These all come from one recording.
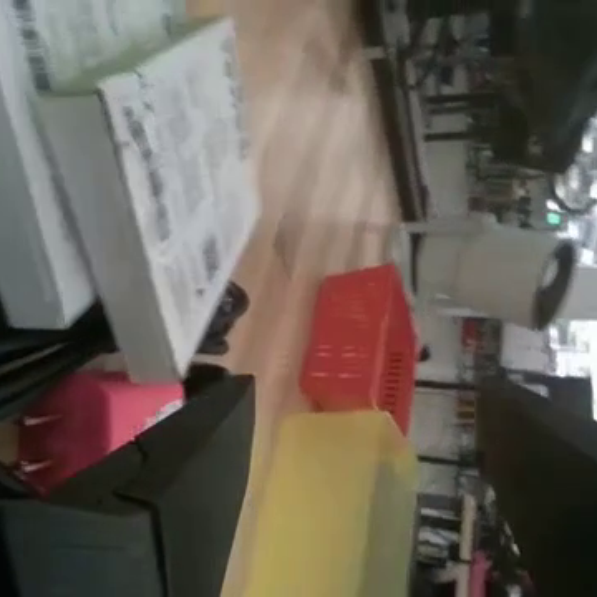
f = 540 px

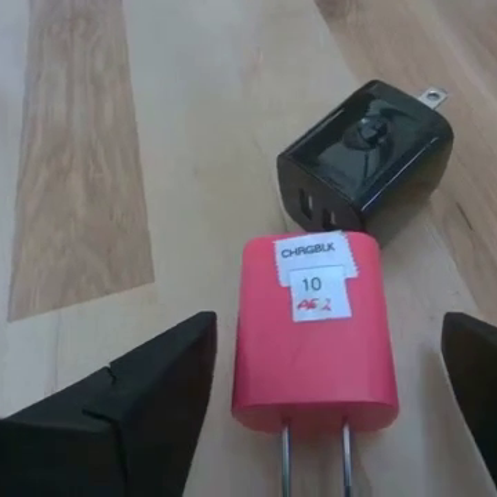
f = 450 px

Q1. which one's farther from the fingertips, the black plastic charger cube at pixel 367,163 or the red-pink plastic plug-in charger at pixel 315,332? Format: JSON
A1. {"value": "black plastic charger cube"}

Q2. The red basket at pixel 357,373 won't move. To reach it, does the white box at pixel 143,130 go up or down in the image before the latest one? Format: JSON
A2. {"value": "down"}

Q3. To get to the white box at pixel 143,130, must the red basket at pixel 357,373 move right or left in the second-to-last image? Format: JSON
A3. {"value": "left"}

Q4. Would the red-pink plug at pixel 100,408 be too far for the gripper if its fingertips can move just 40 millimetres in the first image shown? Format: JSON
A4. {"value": true}

